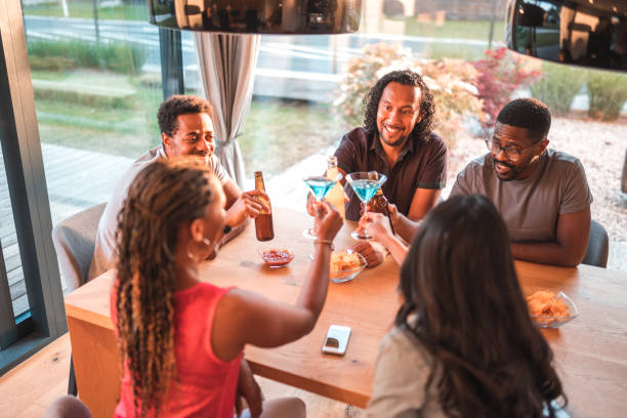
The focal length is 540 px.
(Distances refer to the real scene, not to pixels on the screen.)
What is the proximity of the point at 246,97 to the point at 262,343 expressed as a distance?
2.40 metres

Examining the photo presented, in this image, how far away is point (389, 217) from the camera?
1963 mm

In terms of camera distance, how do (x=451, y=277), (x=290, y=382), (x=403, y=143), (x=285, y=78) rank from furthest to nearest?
(x=285, y=78), (x=403, y=143), (x=290, y=382), (x=451, y=277)

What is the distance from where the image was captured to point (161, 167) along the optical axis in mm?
1093

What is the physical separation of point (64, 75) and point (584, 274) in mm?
2407

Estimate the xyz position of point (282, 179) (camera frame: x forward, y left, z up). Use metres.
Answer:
(4.19, 0.24, 0.23)

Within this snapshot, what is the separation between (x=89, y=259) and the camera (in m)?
1.95

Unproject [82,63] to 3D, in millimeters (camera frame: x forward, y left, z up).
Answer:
(2711, 1163, 735)

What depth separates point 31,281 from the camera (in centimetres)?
250

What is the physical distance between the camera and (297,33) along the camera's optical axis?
1.02 meters

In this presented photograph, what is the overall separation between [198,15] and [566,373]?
3.77ft

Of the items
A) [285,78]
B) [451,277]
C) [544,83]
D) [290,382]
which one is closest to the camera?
[451,277]

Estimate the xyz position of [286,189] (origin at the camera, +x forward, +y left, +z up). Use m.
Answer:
(4.16, 0.21, 0.15)

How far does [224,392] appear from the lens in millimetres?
1184

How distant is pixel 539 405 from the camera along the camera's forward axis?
38.8 inches

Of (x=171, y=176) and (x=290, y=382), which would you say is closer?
(x=171, y=176)

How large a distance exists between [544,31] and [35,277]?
242 centimetres

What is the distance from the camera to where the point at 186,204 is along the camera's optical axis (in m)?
1.05

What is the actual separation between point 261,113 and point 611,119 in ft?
7.57

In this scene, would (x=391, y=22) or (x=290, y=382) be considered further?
(x=391, y=22)

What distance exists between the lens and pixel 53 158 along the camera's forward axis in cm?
258

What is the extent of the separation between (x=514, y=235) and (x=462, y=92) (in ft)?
5.02

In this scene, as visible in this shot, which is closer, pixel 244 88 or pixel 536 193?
pixel 536 193
